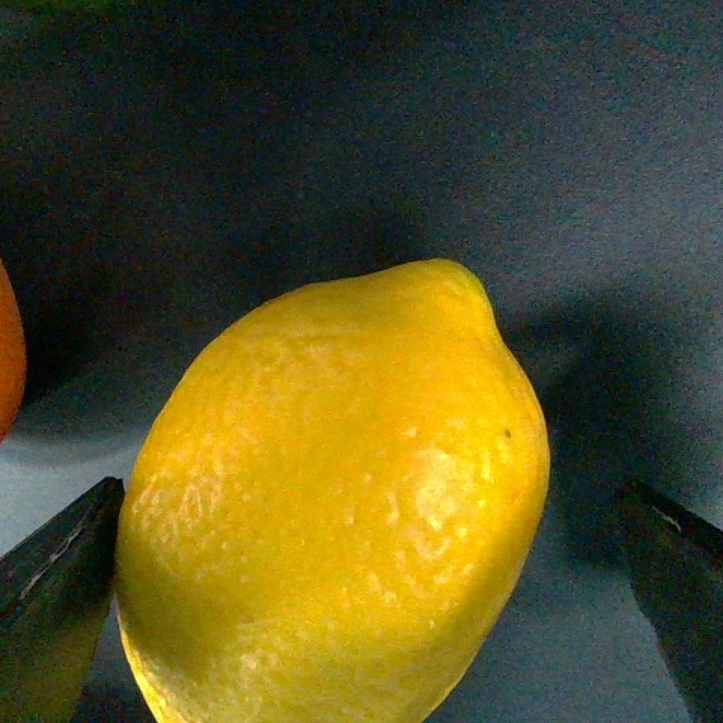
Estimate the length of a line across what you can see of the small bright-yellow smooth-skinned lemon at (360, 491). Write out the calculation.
True span ≈ 6.1 cm
Opposite edges: (127, 491), (547, 491)
Span in pixels = 547 − 127 = 420 px
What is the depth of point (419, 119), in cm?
12.3
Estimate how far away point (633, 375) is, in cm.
11.8
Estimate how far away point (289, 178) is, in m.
0.133
